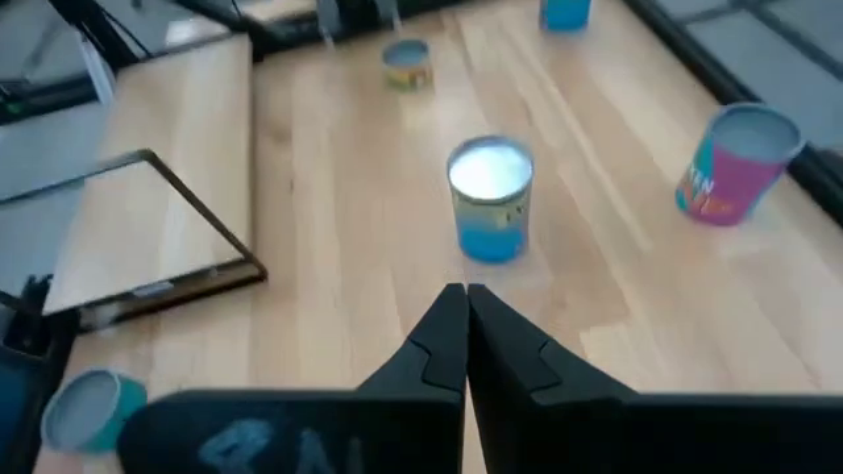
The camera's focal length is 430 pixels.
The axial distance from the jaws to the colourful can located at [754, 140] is 235 mm.
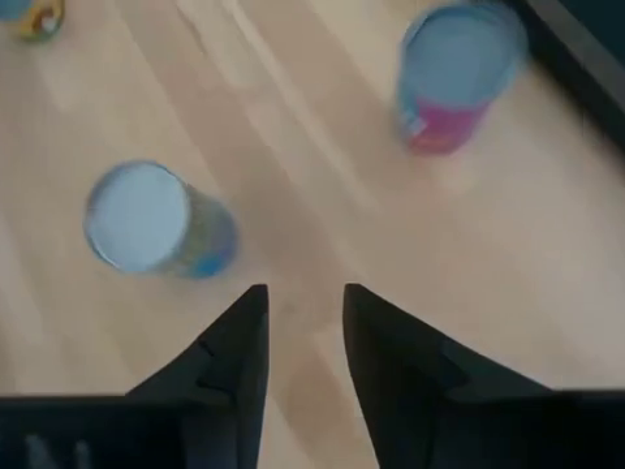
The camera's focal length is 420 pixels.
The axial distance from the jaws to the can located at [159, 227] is 128 mm.
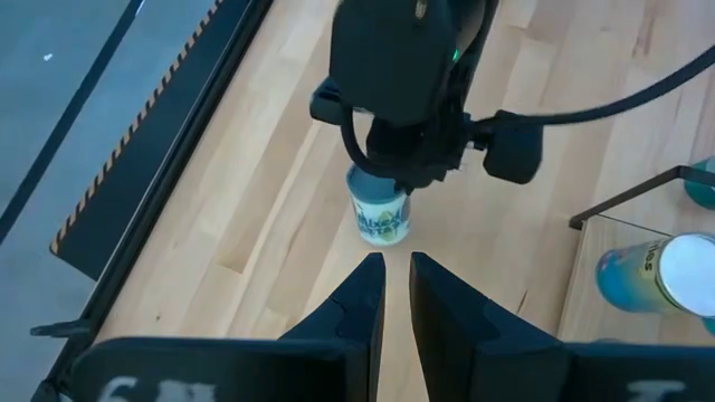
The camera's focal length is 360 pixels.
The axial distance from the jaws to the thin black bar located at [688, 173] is 165 mm.
